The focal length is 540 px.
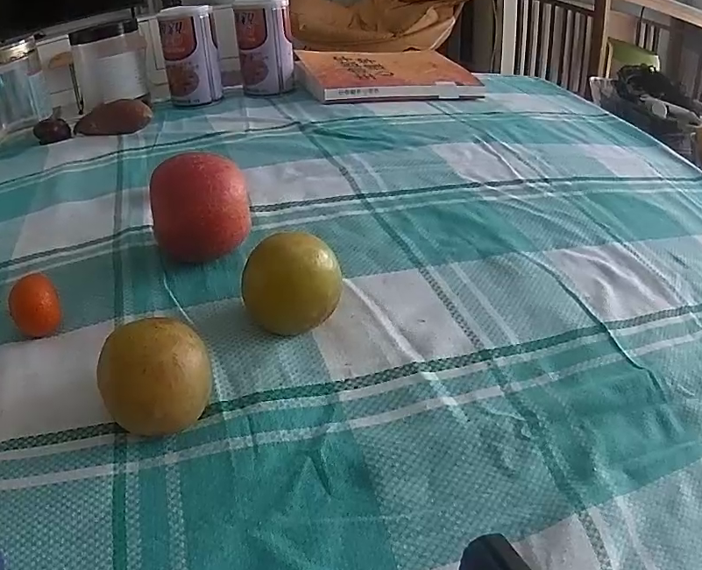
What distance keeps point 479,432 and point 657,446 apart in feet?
0.31

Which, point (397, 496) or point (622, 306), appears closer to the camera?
point (397, 496)

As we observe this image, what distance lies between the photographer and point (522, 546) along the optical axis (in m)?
0.18

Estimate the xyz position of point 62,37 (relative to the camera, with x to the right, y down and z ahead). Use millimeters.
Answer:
(-1373, -1360, 2299)

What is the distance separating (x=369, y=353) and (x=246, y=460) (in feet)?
0.28

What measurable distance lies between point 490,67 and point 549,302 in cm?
243.9

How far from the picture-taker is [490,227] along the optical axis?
1.219 feet

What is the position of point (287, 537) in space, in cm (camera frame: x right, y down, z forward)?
(-2.1, 9.0, 17.7)

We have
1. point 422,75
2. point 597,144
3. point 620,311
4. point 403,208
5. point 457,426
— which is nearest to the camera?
point 457,426

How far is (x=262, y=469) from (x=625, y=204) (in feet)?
1.27

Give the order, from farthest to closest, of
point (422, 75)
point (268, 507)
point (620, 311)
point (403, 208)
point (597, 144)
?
point (422, 75), point (597, 144), point (403, 208), point (620, 311), point (268, 507)

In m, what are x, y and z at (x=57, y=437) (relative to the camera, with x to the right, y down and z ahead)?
(-0.128, 0.065, 0.205)

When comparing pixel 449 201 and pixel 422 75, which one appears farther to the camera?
pixel 422 75

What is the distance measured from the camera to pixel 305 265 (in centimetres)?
25.1

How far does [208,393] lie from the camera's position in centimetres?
21.1

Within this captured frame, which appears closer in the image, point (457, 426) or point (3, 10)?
point (457, 426)

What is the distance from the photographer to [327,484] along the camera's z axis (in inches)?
7.79

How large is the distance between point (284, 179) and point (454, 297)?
18.4 centimetres

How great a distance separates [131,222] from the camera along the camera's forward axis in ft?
1.19

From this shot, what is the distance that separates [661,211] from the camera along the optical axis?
1.412 ft

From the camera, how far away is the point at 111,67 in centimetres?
54.5

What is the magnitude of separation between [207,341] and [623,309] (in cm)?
24.6

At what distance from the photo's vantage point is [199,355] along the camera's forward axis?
207mm
